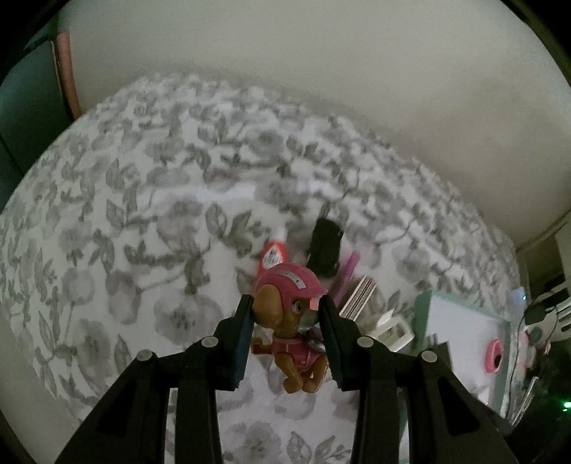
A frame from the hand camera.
- The tray @ (420, 310) — depth, in mm? Roughly is fine.
= 231
- How far does the floral cloth @ (142, 231) sit from the tray @ (420, 310), in mm? Roughly is fine.
= 354
- Okay, how far behind the surface at (333, 344) does the surface at (412, 242) sit, in mm? Roughly is fine.
= 193
- Tell me the distance from the viewpoint to the floral cloth @ (142, 231). I need it in mm. Roughly is fine.
= 221
- How far is the surface at (454, 299) from where the picture was taken, in mm? Roughly is fine.
= 234
- Camera distance of the surface at (382, 195), in mm? Roughly is fine.
= 319
